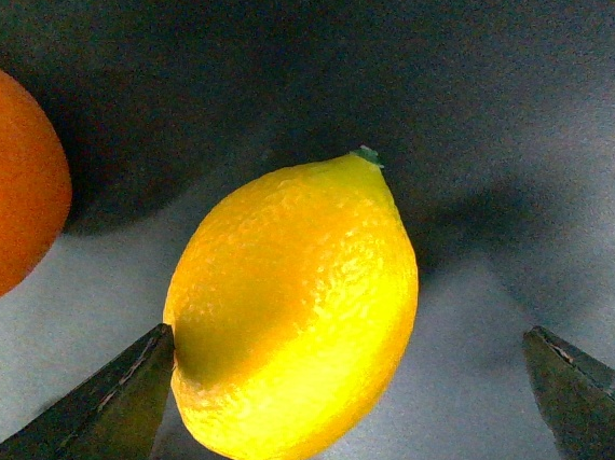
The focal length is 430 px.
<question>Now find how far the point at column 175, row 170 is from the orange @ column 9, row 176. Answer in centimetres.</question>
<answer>The distance is about 5.3 centimetres.</answer>
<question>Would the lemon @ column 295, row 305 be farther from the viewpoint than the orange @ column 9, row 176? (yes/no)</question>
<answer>No.</answer>
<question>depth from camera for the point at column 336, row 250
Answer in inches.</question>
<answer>It's roughly 3.4 inches from the lens.</answer>
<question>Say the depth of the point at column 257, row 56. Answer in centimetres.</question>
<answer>Looks like 14.5 centimetres.</answer>
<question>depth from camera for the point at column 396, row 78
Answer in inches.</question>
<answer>The depth is 5.2 inches.</answer>
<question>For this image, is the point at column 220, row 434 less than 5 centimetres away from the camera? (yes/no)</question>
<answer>No.</answer>
